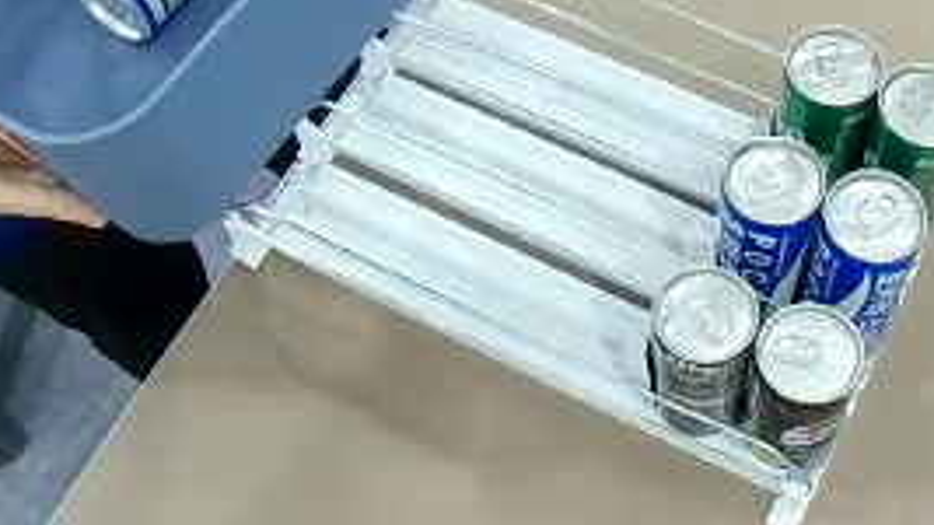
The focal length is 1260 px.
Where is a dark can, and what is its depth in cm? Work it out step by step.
Location: (806, 351)
Edge pixels: (755, 365), (847, 400)
Size in the image = √((847 − 755)² + (400 − 365)²) = 98 px
Actual size ≈ 4.7 cm
Distance from the camera = focal length × actual size / size in the image = 1260 × 4.7 / 98 = 60.4 cm
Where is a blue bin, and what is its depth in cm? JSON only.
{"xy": [152, 127], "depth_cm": 45.5}
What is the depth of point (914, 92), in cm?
63.5
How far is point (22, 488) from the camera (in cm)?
161.1
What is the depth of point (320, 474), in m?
0.703
